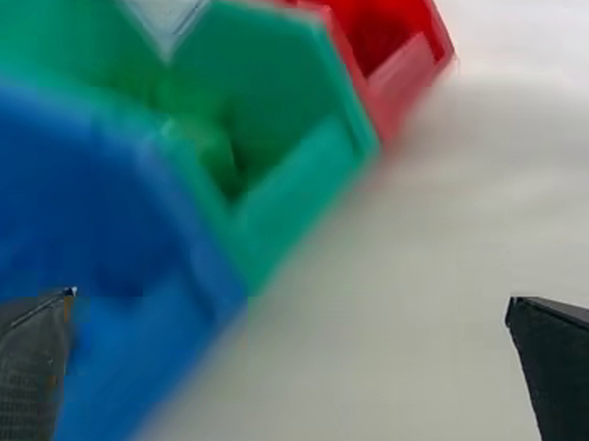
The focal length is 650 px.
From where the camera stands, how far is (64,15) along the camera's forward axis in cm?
30.6

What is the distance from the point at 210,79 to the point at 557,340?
242mm

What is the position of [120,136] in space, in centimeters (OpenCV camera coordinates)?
(-5.2, -2.5, 19.1)

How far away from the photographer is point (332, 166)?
0.884ft

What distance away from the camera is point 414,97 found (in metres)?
0.34

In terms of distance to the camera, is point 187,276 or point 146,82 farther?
point 146,82

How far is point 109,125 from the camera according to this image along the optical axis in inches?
7.59

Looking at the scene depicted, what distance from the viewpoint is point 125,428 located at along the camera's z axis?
0.543 ft

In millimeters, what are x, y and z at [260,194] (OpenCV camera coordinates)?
(-13, -9, 232)

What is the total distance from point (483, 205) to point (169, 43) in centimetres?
16.8

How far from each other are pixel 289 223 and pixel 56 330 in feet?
0.51

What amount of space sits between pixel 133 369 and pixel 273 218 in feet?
0.27

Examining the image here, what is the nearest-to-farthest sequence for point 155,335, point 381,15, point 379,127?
point 155,335, point 379,127, point 381,15

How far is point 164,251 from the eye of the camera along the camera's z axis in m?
0.20

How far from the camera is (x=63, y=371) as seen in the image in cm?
9.2

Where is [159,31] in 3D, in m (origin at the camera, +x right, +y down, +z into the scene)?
(-0.064, -0.089, 0.307)

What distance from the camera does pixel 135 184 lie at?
0.624 feet

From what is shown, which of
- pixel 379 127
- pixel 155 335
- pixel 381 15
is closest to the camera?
pixel 155 335

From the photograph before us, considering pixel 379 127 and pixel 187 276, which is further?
pixel 379 127

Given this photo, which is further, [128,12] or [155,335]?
[128,12]

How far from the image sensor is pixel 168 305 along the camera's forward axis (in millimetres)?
186

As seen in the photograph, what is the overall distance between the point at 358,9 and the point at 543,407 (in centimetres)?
32.3

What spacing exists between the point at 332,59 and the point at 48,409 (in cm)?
22.3
